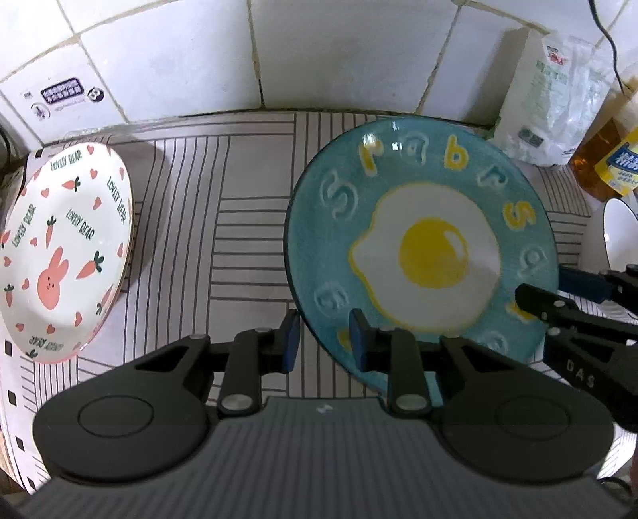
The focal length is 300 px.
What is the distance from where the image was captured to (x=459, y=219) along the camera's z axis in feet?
0.675

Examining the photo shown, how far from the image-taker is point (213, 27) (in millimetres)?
167

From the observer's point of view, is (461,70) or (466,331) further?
(461,70)

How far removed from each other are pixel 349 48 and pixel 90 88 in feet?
0.798

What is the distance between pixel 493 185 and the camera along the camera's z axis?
0.662 ft

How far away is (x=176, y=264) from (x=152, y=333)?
0.180 feet

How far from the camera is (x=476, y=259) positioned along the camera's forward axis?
19.8 centimetres

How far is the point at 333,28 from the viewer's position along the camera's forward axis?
0.177m

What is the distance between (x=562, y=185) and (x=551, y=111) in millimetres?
116

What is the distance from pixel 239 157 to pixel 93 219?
145 mm

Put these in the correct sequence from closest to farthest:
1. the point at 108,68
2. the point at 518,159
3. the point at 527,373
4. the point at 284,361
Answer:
the point at 527,373
the point at 284,361
the point at 108,68
the point at 518,159

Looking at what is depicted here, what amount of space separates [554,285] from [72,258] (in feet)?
1.282

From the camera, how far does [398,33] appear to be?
0.178 m

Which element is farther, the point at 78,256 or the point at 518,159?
the point at 518,159

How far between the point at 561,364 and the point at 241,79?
29.6 cm

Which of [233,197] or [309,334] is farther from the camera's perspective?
[233,197]

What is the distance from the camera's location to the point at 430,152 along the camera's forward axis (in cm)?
20.9

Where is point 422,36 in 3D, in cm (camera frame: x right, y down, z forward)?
(7.8, -16.5, 17.8)

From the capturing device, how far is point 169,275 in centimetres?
20.0

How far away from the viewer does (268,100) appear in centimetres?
24.9

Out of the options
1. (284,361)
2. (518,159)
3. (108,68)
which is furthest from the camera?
(518,159)

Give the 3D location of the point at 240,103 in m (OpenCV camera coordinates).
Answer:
(-0.075, -0.136, 0.247)

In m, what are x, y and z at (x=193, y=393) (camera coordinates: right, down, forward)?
(-0.036, 0.040, 0.071)
